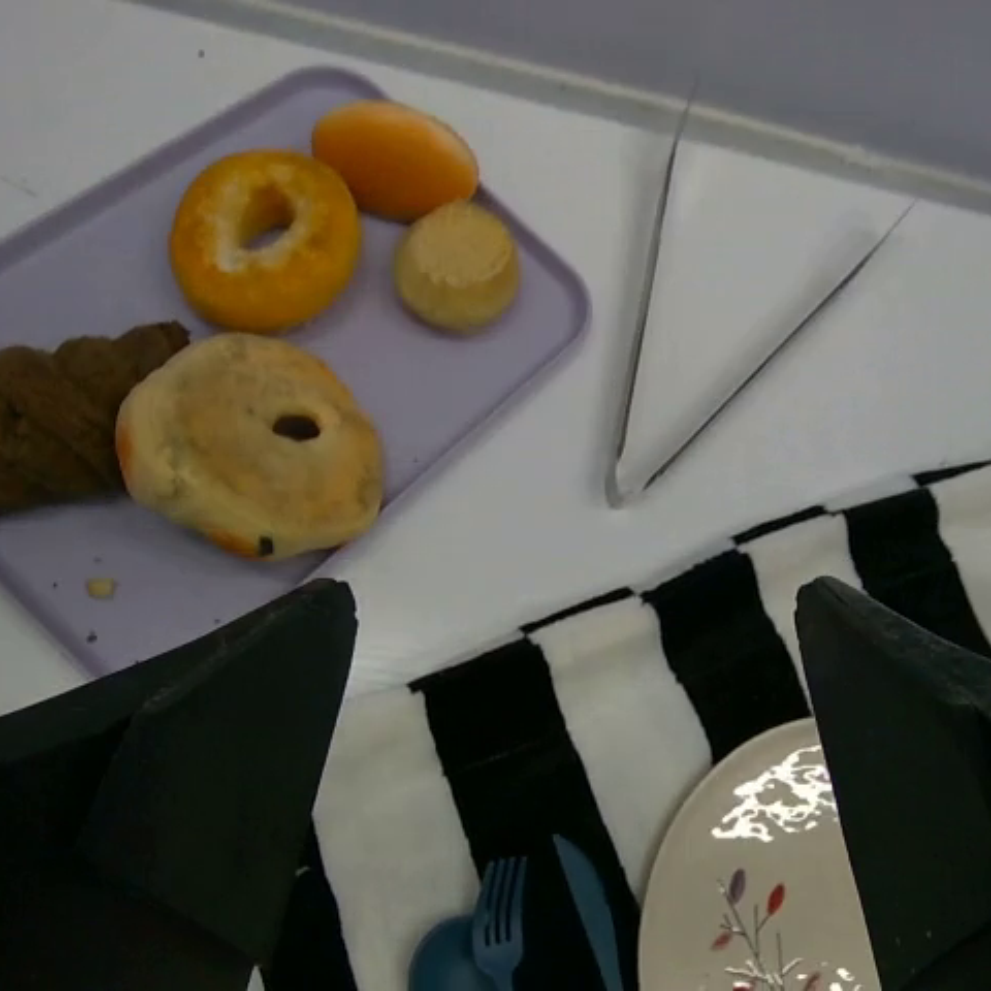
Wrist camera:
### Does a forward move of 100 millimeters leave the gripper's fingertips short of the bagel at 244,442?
yes

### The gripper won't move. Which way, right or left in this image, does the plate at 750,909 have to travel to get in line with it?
left

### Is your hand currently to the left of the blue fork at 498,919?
no

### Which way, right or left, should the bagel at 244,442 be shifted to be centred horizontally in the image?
right

